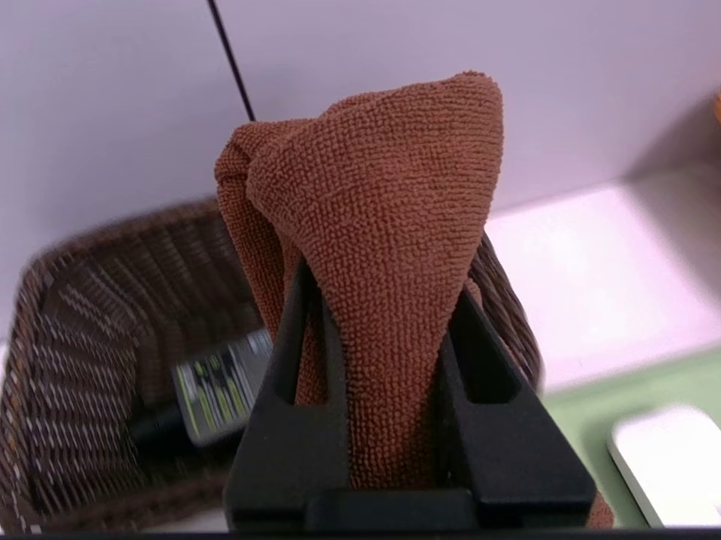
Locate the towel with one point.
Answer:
[382, 225]

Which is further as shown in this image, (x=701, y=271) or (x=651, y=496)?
(x=701, y=271)

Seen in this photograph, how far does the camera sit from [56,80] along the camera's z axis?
10.06 inches

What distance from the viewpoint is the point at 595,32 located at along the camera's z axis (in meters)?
0.322

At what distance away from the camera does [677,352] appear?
1.194 feet

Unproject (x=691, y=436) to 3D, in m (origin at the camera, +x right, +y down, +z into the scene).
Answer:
(0.203, 0.103, 0.308)

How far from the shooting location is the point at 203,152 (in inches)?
12.36

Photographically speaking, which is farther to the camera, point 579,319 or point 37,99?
point 579,319

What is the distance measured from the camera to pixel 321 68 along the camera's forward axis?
292 mm

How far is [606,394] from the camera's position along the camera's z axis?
341mm

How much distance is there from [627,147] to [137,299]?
16.46 inches

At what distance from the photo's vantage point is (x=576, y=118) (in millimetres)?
376

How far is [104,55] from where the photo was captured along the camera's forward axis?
9.92 inches

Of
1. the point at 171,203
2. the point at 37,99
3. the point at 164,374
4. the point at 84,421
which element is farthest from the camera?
the point at 164,374

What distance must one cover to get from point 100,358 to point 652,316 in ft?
1.351

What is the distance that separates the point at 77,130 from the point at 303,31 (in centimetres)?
14.7

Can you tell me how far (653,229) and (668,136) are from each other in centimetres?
7.8

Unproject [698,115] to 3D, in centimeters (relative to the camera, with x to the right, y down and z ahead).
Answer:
(27.5, -12.6, 40.8)

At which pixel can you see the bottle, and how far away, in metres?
(208, 389), 0.324 metres
